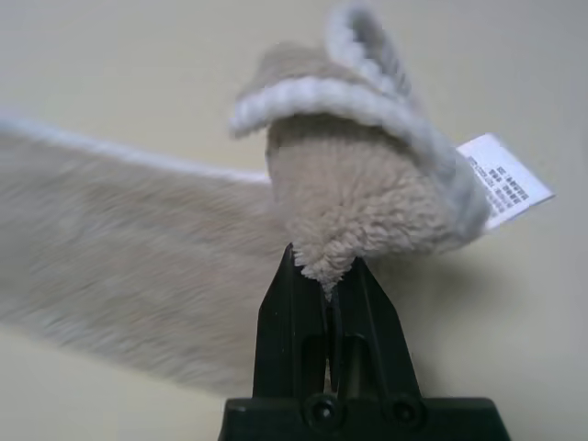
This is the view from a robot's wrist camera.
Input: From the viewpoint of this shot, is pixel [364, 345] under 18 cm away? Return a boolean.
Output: True
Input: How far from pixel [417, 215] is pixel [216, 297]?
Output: 11.7 cm
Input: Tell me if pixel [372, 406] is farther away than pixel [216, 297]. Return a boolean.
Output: False
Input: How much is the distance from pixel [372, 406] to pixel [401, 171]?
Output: 6.5 cm
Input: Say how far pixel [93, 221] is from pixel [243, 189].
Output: 9.0 cm
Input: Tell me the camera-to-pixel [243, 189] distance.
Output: 20.6 cm
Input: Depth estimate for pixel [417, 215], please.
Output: 10.2 cm
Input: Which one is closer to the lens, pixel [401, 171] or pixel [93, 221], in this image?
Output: Pixel [401, 171]
